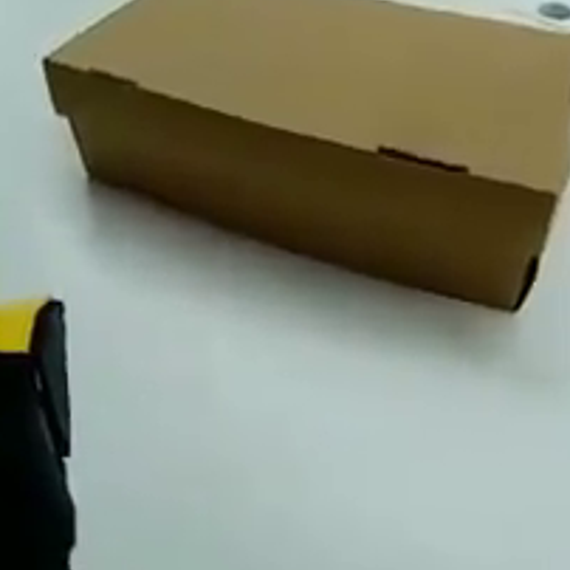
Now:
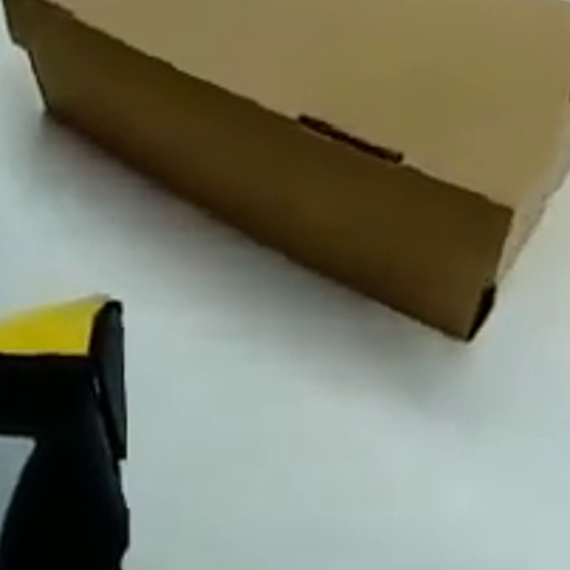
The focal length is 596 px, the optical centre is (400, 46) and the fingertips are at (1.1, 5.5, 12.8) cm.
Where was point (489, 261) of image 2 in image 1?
[534, 239]
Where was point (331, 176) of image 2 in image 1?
[382, 193]
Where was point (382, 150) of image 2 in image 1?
[450, 165]
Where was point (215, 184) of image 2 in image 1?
[263, 215]
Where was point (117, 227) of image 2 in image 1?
[180, 265]
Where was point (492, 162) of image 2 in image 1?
[524, 163]
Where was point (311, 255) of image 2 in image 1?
[360, 262]
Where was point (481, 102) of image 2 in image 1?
[507, 122]
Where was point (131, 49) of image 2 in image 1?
[200, 109]
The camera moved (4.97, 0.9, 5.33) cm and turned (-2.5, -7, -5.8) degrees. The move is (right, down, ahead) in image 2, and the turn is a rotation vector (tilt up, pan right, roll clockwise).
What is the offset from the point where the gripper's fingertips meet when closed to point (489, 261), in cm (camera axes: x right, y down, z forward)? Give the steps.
Match in image 1: (534, 239)
Lens distortion: large, but it mostly cancels out here
Without the rotation = (534, 239) rotated by (2.5, 7, 5.8) degrees = (591, 233)
Shift in x = 591 - 489 = 102 px
Pixels from centre = 591 - 400 = 191 px
Depth = (focal length * move right - pixels from centre * move ahead) / shift = (596 * 4.97 - 191 * 5.33) / 102 = (2962.12 - 1018.03) / 102 = 1944.09 / 102 = 19.1 cm
Right of the camera: about 3.0 cm
Down from the camera: about 7.2 cm
Offset = (right, down, depth) - fingertips = (3.0, 7.2, 19.1) - (1.1, 5.5, 12.8) = (1.9, 1.7, 6.3) cm
Between the fingers? no
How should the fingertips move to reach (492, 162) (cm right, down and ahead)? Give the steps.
Match in image 1: (524, 163)
Lens distortion: small
Without the rotation = (524, 163) rotated by (2.5, 7, 5.8) degrees = (589, 155)
Shift in x = 589 - 492 = 97 px
Pixels from centre = 589 - 400 = 189 px
Depth = (focal length * move right - pixels from centre * move ahead) / shift = (596 * 4.97 - 189 * 5.33) / 97 = (2962.12 - 1007.37) / 97 = 1954.75 / 97 = 20.2 cm
Right of the camera = (x - centre x) * depth / focal length = (492 - 400) * 20.2 / 596 = 3.1 cm
Down from the camera = (y - centre y) * depth / focal length = (162 - 46) * 20.2 / 596 = 3.9 cm
Offset = (right, down, depth) - fingertips = (3.1, 3.9, 20.2) - (1.1, 5.5, 12.8) = (2.0, -1.6, 7.4) cm
Between the fingers? no
